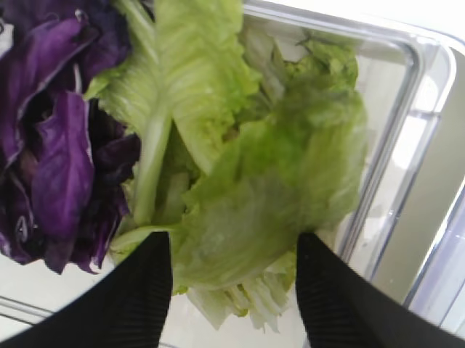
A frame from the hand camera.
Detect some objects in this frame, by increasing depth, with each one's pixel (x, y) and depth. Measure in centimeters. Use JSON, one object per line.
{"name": "clear plastic container", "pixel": [406, 77], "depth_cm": 10.0}
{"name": "purple cabbage leaf", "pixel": [112, 45], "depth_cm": 12.7}
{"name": "purple cabbage leaf", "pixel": [114, 162], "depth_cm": 14.1}
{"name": "purple cabbage leaf", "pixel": [62, 183], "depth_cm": 14.1}
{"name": "purple cabbage leaf", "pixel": [19, 241], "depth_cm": 15.2}
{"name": "purple cabbage leaf", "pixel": [102, 217], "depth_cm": 15.3}
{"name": "clear plastic container", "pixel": [437, 293], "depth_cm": 17.4}

